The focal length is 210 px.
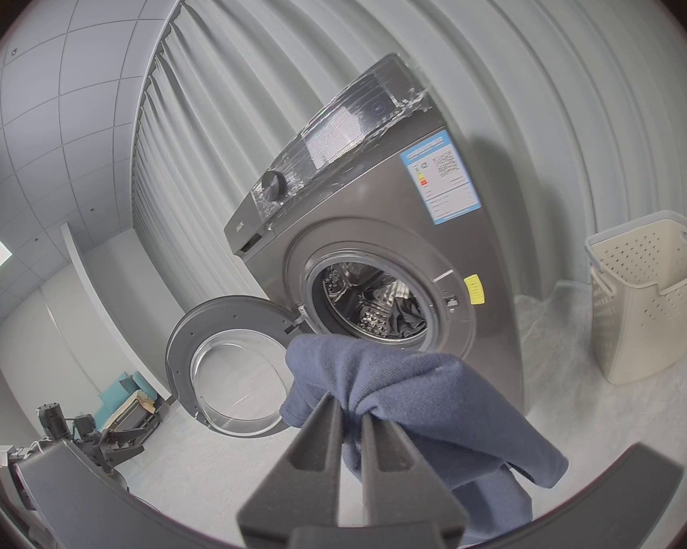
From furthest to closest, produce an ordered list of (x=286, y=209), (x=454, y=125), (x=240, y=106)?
1. (x=240, y=106)
2. (x=454, y=125)
3. (x=286, y=209)

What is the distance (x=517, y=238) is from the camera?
643 millimetres

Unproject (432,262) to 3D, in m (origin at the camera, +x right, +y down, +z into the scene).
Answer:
(0.139, -0.020, 0.312)

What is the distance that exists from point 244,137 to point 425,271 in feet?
3.768

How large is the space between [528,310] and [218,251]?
6.626 feet

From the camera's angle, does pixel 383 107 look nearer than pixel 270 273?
Yes

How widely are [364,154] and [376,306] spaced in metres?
0.609

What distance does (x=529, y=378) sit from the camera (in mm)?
460

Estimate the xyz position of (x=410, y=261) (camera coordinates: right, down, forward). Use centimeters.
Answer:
(11.1, -2.2, 33.6)

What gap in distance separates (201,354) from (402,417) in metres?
0.572

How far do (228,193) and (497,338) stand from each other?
1456 millimetres

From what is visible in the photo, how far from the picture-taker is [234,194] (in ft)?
3.767

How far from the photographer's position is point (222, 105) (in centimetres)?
87.3

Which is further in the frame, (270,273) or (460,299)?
(270,273)

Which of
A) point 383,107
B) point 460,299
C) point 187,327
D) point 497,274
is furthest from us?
point 187,327

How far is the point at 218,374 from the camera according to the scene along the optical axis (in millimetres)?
474

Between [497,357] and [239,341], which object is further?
[239,341]

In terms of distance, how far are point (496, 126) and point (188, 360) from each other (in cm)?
112.4

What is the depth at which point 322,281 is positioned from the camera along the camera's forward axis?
1.794 ft

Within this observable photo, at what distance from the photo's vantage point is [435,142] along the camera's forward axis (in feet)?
0.725

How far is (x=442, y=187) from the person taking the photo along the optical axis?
245 mm

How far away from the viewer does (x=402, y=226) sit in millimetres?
302

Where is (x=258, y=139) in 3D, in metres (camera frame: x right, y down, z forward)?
(-0.428, -0.687, 0.904)
